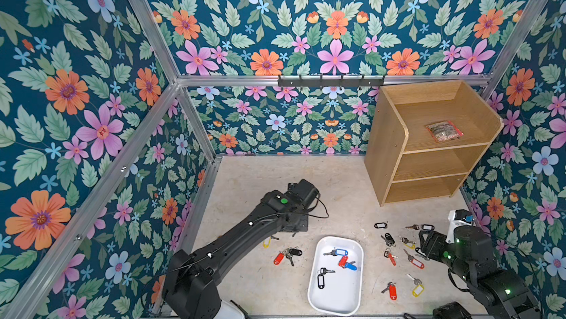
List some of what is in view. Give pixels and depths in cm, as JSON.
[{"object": "black tag key", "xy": [289, 253], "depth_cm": 90.9}, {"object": "wooden shelf cabinet", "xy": [402, 157], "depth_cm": 81.4}, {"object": "key with black ring tag", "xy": [389, 241], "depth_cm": 93.8}]
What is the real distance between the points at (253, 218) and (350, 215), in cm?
56.9
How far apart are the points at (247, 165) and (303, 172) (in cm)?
27.2
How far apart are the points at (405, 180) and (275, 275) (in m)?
0.576
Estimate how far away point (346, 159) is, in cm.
122.0
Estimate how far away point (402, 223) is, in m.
0.998
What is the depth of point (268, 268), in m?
0.886
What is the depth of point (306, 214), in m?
0.741
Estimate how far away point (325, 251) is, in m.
0.914
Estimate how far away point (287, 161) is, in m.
1.214
